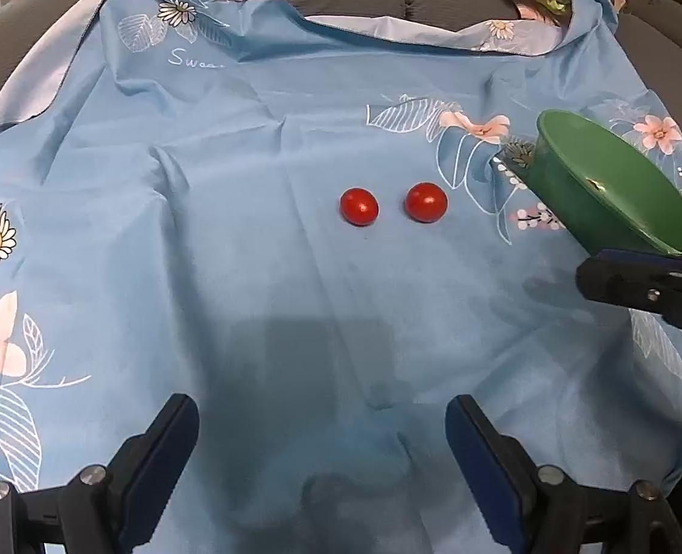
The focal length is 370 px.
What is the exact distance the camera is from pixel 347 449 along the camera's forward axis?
15.2 cm

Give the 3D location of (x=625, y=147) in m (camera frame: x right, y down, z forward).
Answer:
(0.331, -0.156, 0.316)

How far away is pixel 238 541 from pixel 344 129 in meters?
0.32

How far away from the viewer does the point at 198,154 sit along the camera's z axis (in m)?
0.28

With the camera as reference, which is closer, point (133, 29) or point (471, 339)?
point (471, 339)

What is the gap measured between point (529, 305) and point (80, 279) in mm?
312

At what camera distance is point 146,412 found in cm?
16.3

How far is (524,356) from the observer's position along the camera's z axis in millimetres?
186

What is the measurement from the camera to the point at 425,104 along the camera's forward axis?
0.35 metres

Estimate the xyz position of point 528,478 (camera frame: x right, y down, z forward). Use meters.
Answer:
(0.043, 0.045, 0.067)

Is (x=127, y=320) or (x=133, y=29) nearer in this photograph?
(x=127, y=320)

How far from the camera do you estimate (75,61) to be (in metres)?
0.37

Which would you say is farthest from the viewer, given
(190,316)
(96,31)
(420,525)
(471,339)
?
(96,31)

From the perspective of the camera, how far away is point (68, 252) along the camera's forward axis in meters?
0.21

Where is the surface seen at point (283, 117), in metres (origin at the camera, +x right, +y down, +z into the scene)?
(-0.049, -0.141, 0.302)

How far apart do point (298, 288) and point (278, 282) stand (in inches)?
0.52

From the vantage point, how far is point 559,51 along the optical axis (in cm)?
56.6

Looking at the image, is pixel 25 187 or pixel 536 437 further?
pixel 25 187

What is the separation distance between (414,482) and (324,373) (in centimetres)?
8.0

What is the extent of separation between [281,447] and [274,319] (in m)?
0.08

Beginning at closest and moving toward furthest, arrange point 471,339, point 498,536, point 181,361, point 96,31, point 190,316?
point 498,536, point 181,361, point 190,316, point 471,339, point 96,31

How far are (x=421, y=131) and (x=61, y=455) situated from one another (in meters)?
0.40

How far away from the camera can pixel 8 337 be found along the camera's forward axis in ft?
0.56
